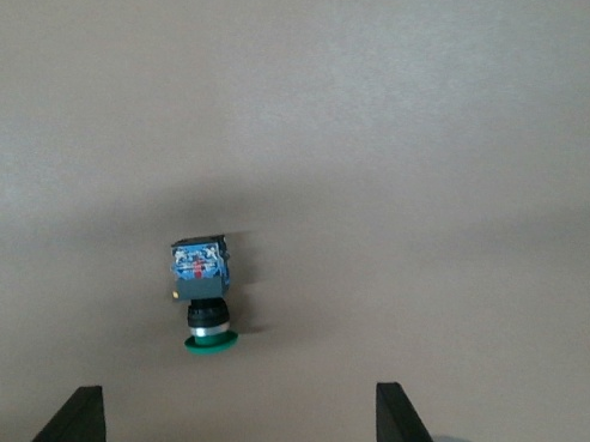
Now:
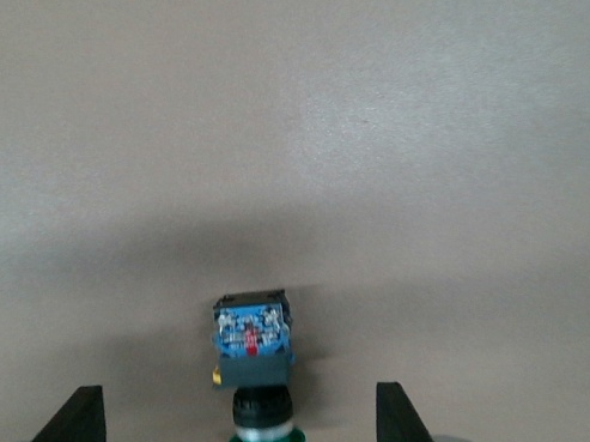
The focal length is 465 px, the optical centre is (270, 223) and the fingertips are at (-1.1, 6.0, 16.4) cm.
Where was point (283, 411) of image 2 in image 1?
[221, 315]
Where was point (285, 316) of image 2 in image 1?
[222, 252]
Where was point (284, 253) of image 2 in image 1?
[224, 209]
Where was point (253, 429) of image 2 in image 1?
[200, 328]
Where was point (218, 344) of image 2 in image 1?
[175, 270]
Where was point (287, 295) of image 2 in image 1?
[226, 238]
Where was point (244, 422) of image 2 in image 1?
[194, 323]
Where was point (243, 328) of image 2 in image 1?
[192, 260]
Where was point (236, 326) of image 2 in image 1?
[187, 258]
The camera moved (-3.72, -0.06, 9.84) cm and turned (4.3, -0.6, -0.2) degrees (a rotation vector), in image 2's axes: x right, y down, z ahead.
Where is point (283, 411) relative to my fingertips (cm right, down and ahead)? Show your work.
Match in image 1: (221, 315)
Lens distortion: small
Without the rotation = (221, 315) rotated by (-4.3, 0.6, 0.2) degrees = (225, 352)
Disparity in y = 352 − 411 = -59 px
Pixels from centre = 352 − 223 = 129 px
Depth = (focal length × move down − pixels from centre × move ahead) ÷ disparity = (465 × (-0.06) − 129 × 9.84) ÷ (-59) = (-27.9 − 1269.36) ÷ (-59) = -1297.26 ÷ (-59) = 22.0 cm
Right of the camera = (x − centre x) × depth ÷ focal length = (283 − 270) × 22.0 ÷ 465 = 0.6 cm
Down from the camera = (y − centre y) × depth ÷ focal length = (411 − 223) × 22.0 ÷ 465 = 8.9 cm
From the fingertips = (right, down, depth) − fingertips = (0.6, 8.9, 22.0) − (-1.1, 6.0, 16.4) = (1.7, 2.9, 5.6) cm
Between the fingers? no
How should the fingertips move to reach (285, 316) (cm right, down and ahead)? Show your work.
Match in image 1: (222, 252)
Lens distortion: small
Without the rotation = (222, 252) rotated by (-4.3, 0.6, 0.2) degrees = (226, 287)
Disparity in x = 226 − 285 = -59 px
Pixels from centre = 226 − 270 = -44 px
Depth = (focal length × move right − pixels from centre × move ahead) ÷ disparity = (465 × (-3.72) − (-44) × 9.84) ÷ (-59) = (-1729.8 − (-432.96)) ÷ (-59) = -1296.84 ÷ (-59) = 22.0 cm
Right of the camera = (x − centre x) × depth ÷ focal length = (285 − 270) × 22.0 ÷ 465 = 0.7 cm
Down from the camera = (y − centre y) × depth ÷ focal length = (316 − 223) × 22.0 ÷ 465 = 4.4 cm
From the fingertips = (right, down, depth) − fingertips = (0.7, 4.4, 22.0) − (-1.1, 6.0, 16.4) = (1.8, -1.6, 5.6) cm
Between the fingers? no
